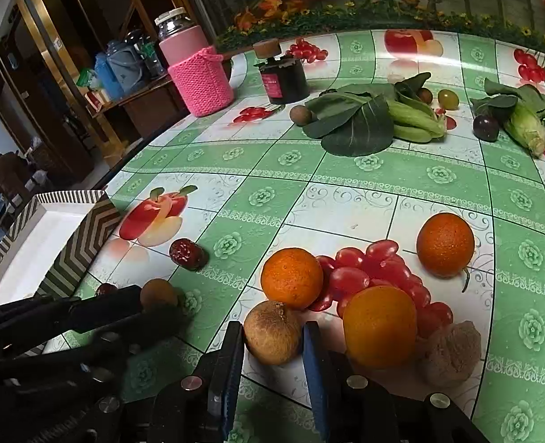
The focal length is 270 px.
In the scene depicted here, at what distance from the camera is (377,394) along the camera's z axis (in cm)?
6.4

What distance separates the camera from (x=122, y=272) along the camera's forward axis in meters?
0.200

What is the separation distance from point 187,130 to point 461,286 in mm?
394

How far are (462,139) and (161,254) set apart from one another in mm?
281

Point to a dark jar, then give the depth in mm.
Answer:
(282, 74), 318 mm

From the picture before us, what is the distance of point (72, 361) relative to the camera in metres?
0.076

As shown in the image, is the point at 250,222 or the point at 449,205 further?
the point at 250,222

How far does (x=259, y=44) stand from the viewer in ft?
0.990

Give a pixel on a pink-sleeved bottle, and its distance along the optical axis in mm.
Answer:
[199,74], 358 mm

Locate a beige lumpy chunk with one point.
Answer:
(450,353)

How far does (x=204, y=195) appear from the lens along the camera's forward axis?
0.237 m

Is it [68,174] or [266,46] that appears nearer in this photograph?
[266,46]

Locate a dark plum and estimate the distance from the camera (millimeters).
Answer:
[485, 128], 188 millimeters

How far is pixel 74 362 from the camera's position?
7.7 centimetres

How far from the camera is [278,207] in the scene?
7.71 inches

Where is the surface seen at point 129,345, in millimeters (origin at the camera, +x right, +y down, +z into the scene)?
(-66, 55, 105)

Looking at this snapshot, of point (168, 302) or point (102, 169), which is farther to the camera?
point (102, 169)

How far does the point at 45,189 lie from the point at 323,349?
357.1 centimetres

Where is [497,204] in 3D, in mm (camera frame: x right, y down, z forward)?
(154, -18, 143)

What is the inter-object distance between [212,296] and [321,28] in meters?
1.179

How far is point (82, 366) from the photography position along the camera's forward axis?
77 millimetres
